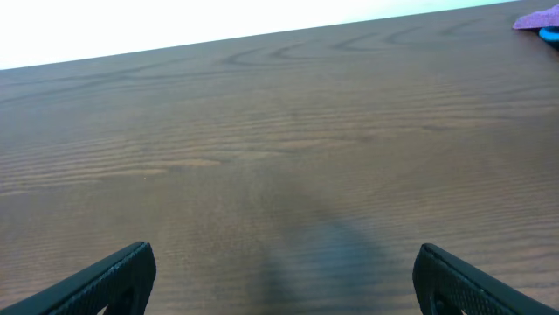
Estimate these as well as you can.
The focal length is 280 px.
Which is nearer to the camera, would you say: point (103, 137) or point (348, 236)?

Point (348, 236) is nearer.

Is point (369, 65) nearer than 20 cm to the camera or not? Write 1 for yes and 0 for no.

0

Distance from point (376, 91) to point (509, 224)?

Estimated: 22.4 cm.

